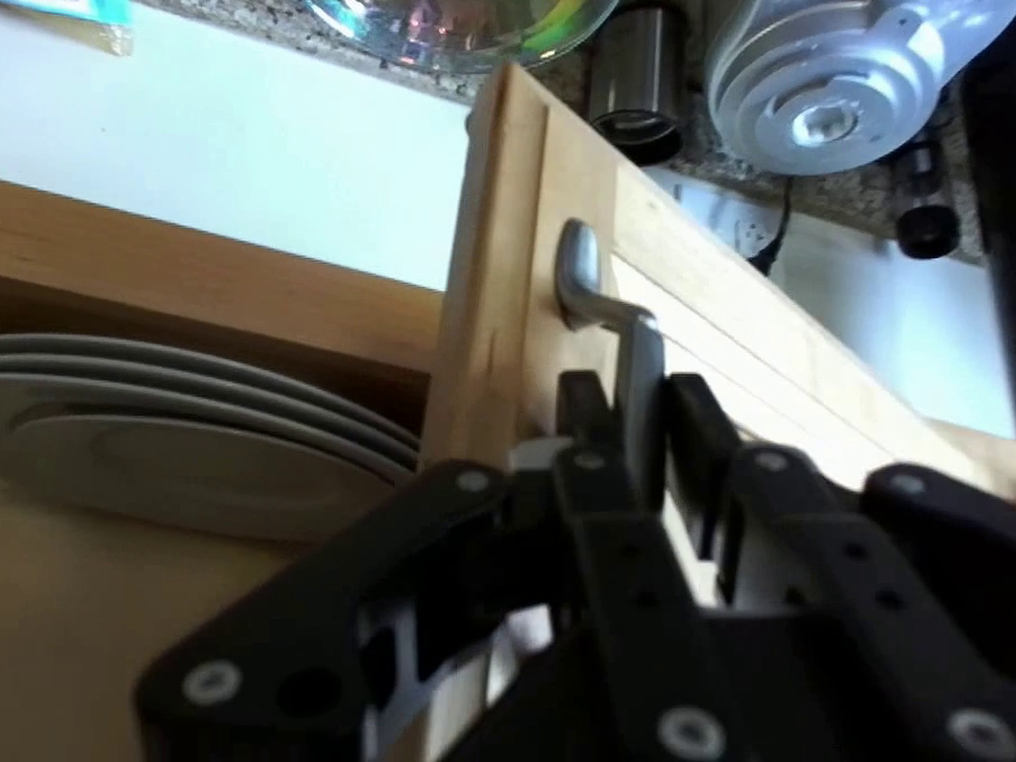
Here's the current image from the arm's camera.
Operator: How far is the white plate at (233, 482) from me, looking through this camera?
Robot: The white plate at (233, 482) sits about 399 millimetres away.
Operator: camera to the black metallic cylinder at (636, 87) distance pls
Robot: Roughly 763 millimetres from the viewpoint.
